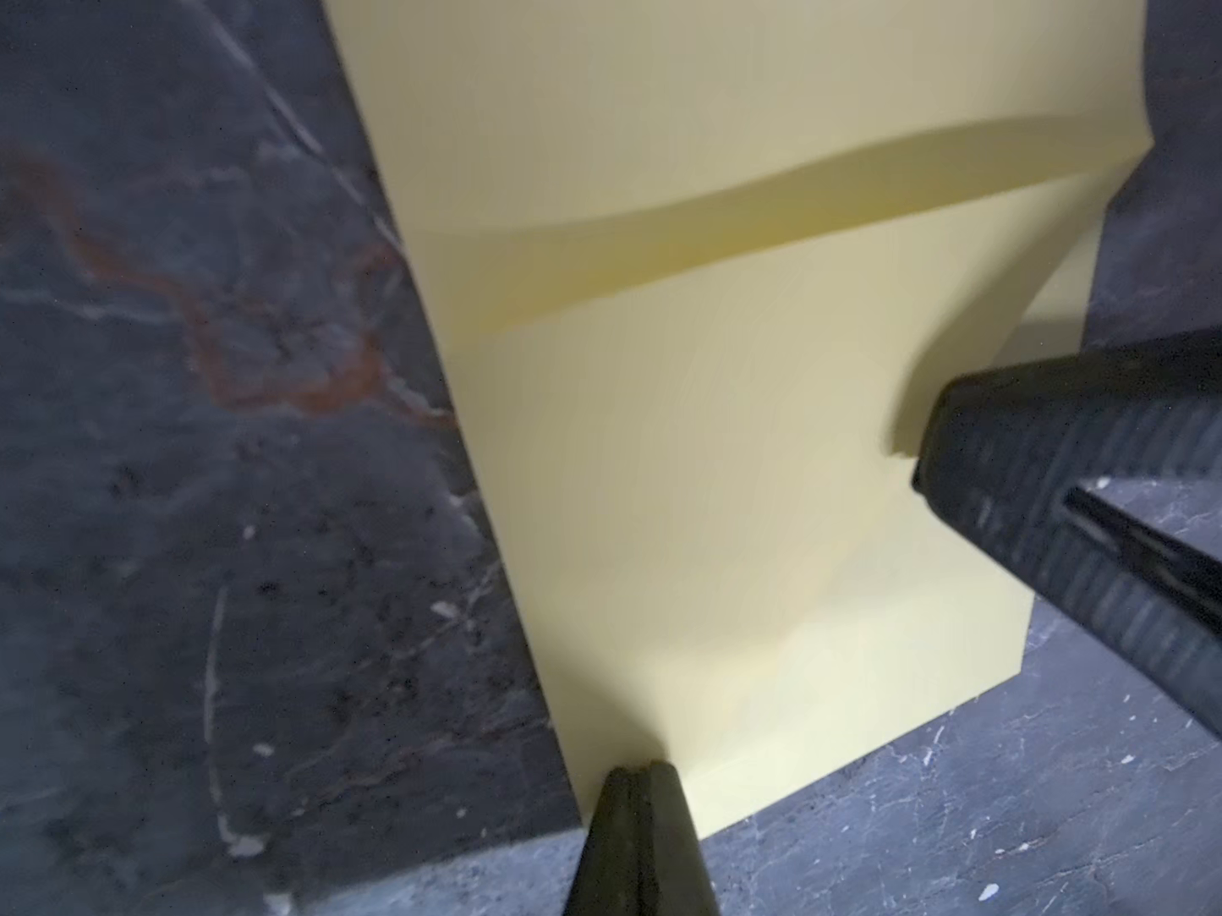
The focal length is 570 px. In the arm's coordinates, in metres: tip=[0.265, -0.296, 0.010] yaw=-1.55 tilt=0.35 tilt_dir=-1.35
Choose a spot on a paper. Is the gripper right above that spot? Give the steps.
Paper: pixel (740, 216)
Spot straight below the gripper: (628, 793)
Offset right in the image ≈ 0.012 m
Offset up in the image ≈ 0.085 m
Image right, in the arm's axes = (cos(yaw), sin(yaw)) = (cos(-1.55), sin(-1.55)) = (0.021, -1.000)
Image up, in the arm's axes = (-sin(yaw), cos(yaw)) = (1.000, 0.021)
Move = offset right * image right + offset up * image up = 0.012 * (0.021, -1.000) + 0.085 * (1.000, 0.021) = (0.085, -0.010) m
New position = tip + move = (0.265, -0.296) + (0.085, -0.010) = (0.350, -0.306) m
Length of the move = sqrt(0.085^2 + (-0.010)^2) = 0.086 m
Lined up (within 0.02 m)? 0.086 >= 0.02, so no
